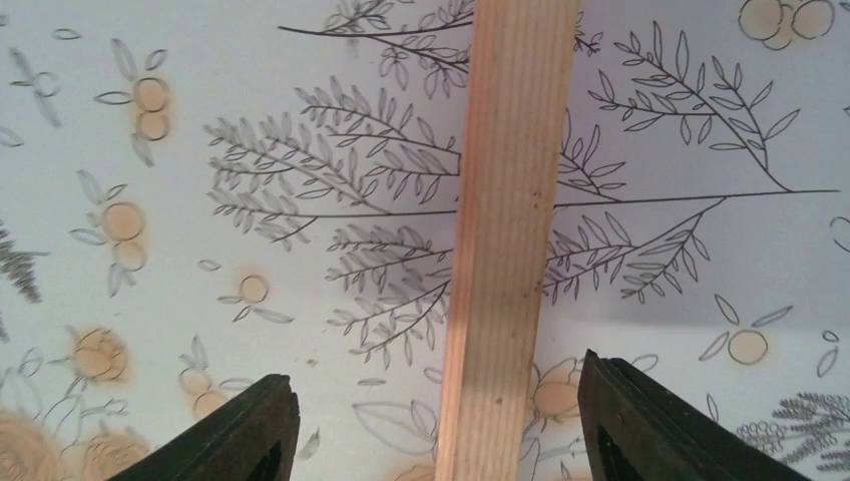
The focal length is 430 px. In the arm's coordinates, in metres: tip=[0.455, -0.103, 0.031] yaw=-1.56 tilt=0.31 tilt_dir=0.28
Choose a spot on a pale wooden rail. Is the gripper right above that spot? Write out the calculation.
Pale wooden rail: pixel (523, 29)
Spot straight below the gripper: (442, 364)
Error right in the picture ≈ 0.019 m
Error up in the picture ≈ 0.080 m
Picture right, in the arm's axes = (cos(yaw), sin(yaw)) = (cos(-1.56), sin(-1.56)) = (0.011, -1.000)
Picture up, in the arm's axes = (-sin(yaw), cos(yaw)) = (1.000, 0.011)
Move = error right · picture right + error up · picture up = 0.019 · (0.011, -1.000) + 0.080 · (1.000, 0.011) = (0.080, -0.018) m
Target = tip + move = (0.455, -0.103) + (0.080, -0.018) = (0.535, -0.121) m
Length of the move = √(0.080² + (-0.018)²) = 0.082 m
Lined up (within 0.02 m)? 0.082 ≥ 0.02, so no
